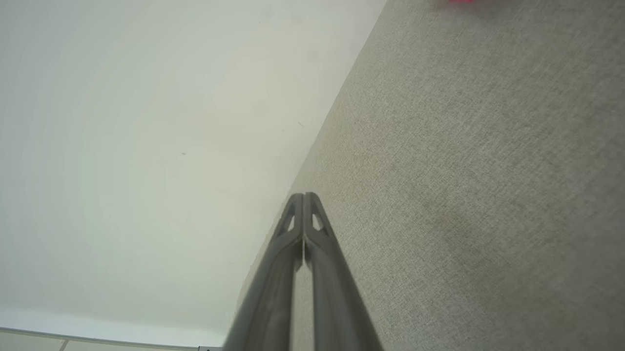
### What depth would a depth sensor at the camera report for point 508,206 (cm)? Number only.
13.4

### How much is the distance from point 406,274 to point 470,251 (cm)? Number only.
5.2

### Checking: how far is point 508,206 from point 376,263 (cm)? Number only.
11.1

### Point 412,333 or point 376,263, farther from camera?
point 376,263

### point 470,251 further than 8 cm from cam
(yes/no)
Yes

### Less than 40 cm between the lens and point 451,109? (yes/no)
Yes

### What is the depth value of point 406,274 (cm)? Number only.
18.2

### Give the 3D distance separating point 412,333 and point 374,292. I need it in cm. Number only.
4.6

